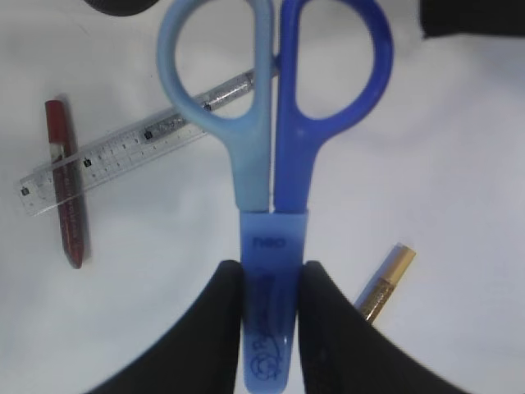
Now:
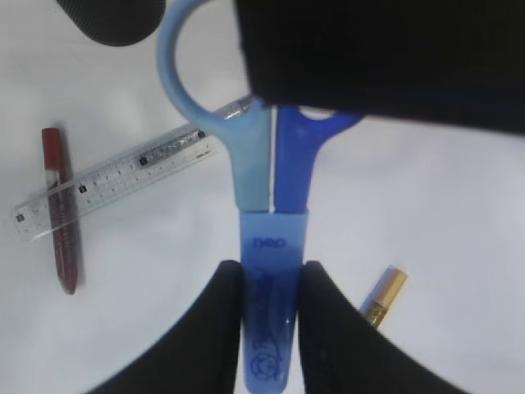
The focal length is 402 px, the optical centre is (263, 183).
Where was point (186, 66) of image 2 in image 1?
[192, 37]
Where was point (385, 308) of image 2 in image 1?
[393, 285]
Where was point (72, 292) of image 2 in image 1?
[78, 266]
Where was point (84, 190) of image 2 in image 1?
[88, 163]
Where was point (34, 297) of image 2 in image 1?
[41, 271]
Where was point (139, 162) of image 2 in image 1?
[144, 136]
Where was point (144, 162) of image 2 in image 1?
[149, 136]
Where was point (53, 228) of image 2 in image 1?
[58, 202]
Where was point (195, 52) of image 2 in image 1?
[201, 23]
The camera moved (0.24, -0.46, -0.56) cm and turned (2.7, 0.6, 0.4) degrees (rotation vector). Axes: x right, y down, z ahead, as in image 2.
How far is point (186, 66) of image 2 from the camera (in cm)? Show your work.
Same point in image 1: (192, 37)
Lens distortion: small
Corrected for the turn = (192, 37) rotated by (-2.7, -0.6, -0.4) degrees = (188, 58)
Disparity in y = 58 − 66 = -8 px, too small to triangulate
Estimated depth ≈ 34.1 cm
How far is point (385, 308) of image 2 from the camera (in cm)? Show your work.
Same point in image 1: (393, 285)
Lens distortion: small
Corrected for the turn = (393, 285) rotated by (-2.7, -0.6, -0.4) degrees = (391, 304)
Disparity in x = 391 − 385 = 6 px, too small to triangulate
Estimated depth ≈ 31.8 cm
